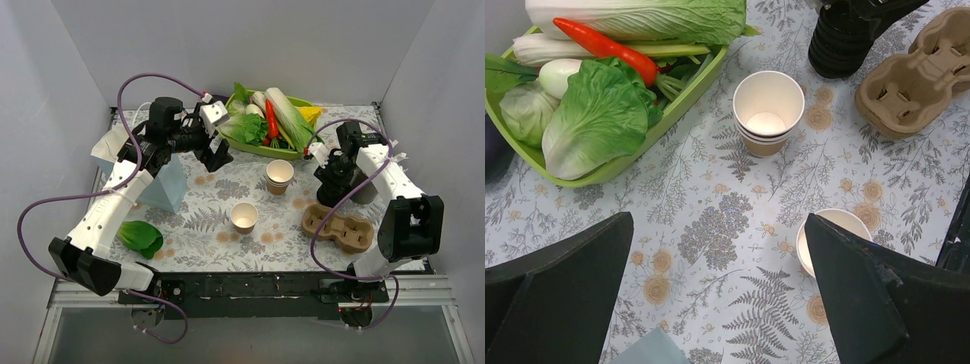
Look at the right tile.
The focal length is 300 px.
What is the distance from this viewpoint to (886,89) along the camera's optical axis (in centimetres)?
45.6

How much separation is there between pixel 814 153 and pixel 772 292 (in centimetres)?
21.9

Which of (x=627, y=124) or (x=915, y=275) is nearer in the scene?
(x=915, y=275)

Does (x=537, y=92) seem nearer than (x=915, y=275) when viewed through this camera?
No

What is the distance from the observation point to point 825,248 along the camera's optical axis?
0.123 m

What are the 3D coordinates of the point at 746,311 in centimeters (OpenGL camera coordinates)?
(2.7, -18.3, -41.9)

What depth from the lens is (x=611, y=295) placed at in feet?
0.400

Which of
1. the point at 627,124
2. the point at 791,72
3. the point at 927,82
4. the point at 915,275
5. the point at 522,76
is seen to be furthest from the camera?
the point at 791,72

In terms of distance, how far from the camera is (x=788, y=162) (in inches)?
18.52

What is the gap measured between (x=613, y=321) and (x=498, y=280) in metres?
0.423

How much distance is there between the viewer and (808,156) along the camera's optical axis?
47.0 cm

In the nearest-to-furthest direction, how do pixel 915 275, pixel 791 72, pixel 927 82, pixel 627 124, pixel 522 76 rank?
1. pixel 915 275
2. pixel 627 124
3. pixel 522 76
4. pixel 927 82
5. pixel 791 72

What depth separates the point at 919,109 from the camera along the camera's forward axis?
17.29 inches

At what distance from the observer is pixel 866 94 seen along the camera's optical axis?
16.39 inches

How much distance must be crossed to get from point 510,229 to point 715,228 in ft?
1.108

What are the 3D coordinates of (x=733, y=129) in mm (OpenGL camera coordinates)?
(9, 85, -491)

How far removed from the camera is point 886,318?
0.078 m

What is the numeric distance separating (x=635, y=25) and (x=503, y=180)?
350 mm

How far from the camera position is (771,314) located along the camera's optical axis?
1.365ft

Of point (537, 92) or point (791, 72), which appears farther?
point (791, 72)

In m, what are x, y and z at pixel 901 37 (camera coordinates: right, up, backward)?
(0.297, 0.246, -0.510)

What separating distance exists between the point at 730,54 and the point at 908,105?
0.297 meters

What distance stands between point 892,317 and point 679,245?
0.396m
